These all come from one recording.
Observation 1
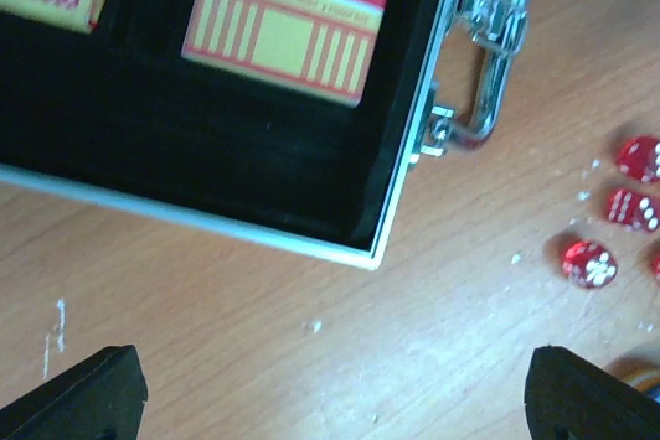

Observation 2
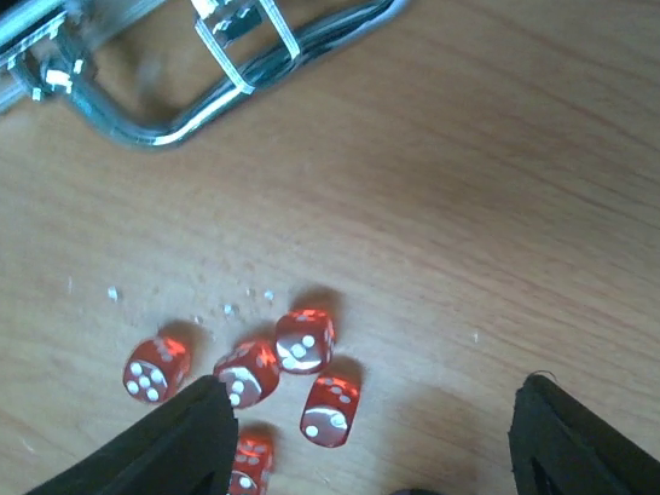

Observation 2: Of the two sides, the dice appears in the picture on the left.
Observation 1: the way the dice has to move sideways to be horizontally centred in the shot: left.
